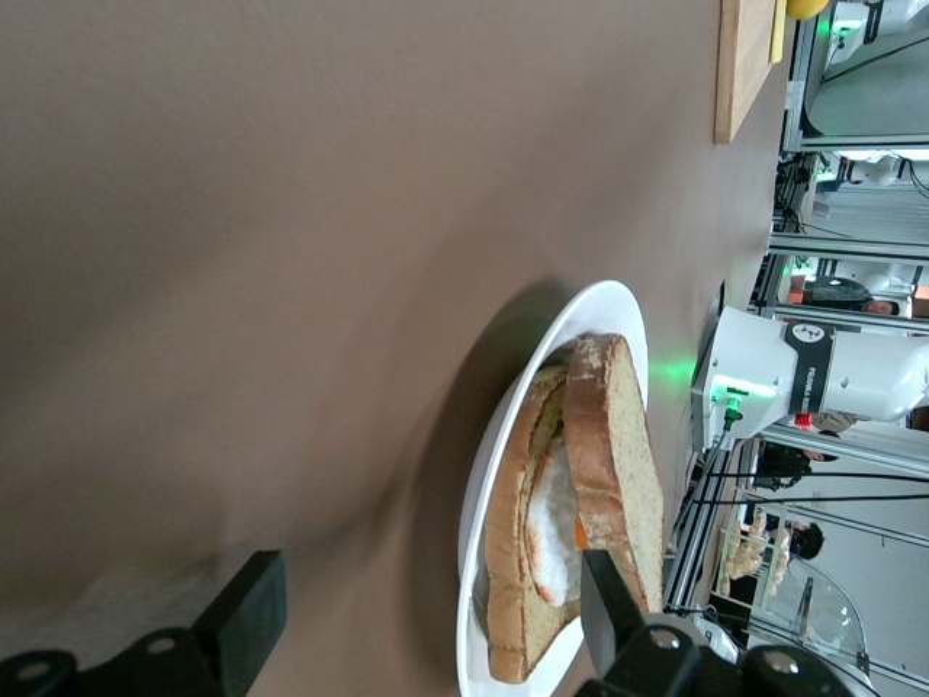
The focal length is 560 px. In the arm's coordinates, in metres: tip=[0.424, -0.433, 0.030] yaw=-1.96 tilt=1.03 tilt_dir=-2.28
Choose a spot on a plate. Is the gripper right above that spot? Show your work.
Plate: at (604, 308)
Where the gripper would land: (340, 526)
Offset right in the image ~ 0.165 m
Offset up in the image ~ 0.036 m
Image right, in the arm's axes = (cos(yaw), sin(yaw)) = (cos(-1.96), sin(-1.96)) = (-0.379, -0.925)
Image up, in the arm's axes = (-sin(yaw), cos(yaw)) = (0.925, -0.379)
Move = offset right * image right + offset up * image up = 0.165 * (-0.379, -0.925) + 0.036 * (0.925, -0.379) = (-0.029, -0.166) m
Goal = tip + move = (0.424, -0.433) + (-0.029, -0.166) = (0.395, -0.599) m
Distance to move = sqrt((-0.029)**2 + (-0.166)**2) = 0.169 m
Lined up (within 0.02 m)? 0.169 >= 0.02, so no
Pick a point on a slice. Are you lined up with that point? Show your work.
Slice: at (620, 500)
Where the gripper would land: (340, 526)
Offset right in the image ~ 0.088 m
Offset up in the image ~ -0.019 m (as if seen from straight overhead; perspective puts the point's pixel above the landing spot)
Image right, in the arm's axes = (cos(yaw), sin(yaw)) = (cos(-1.96), sin(-1.96)) = (-0.379, -0.925)
Image up, in the arm's axes = (-sin(yaw), cos(yaw)) = (0.925, -0.379)
Move = offset right * image right + offset up * image up = 0.088 * (-0.379, -0.925) + (-0.019) * (0.925, -0.379) = (-0.051, -0.074) m
Goal = tip + move = (0.424, -0.433) + (-0.051, -0.074) = (0.373, -0.507) m
Distance to move = sqrt((-0.051)**2 + (-0.074)**2) = 0.090 m
Lined up (within 0.02 m)? 0.090 >= 0.02, so no
